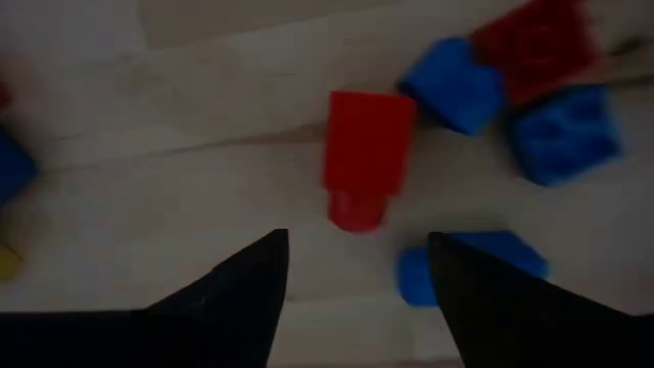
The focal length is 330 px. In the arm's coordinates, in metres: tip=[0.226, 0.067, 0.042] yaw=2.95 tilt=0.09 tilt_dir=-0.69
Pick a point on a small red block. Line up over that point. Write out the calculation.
Small red block: at (365, 153)
Going straight down, the gripper lands at: (361, 210)
Error right in the picture ≈ 0.002 m
Error up in the picture ≈ 0.024 m
Picture right, in the arm's axes = (cos(yaw), sin(yaw)) = (cos(2.95), sin(2.95)) = (-0.982, 0.190)
Picture up, in the arm's axes = (-sin(yaw), cos(yaw)) = (-0.190, -0.982)
Move = error right × picture right + error up × picture up = 0.002 × (-0.982, 0.190) + 0.024 × (-0.190, -0.982) = (-0.007, -0.023) m
Goal = tip + move = (0.226, 0.067) + (-0.007, -0.023) = (0.219, 0.044) m
Distance to move = √((-0.007)² + (-0.023)²) = 0.024 m
Already lined up (within 0.02 m)? 0.024 ≥ 0.02, so no
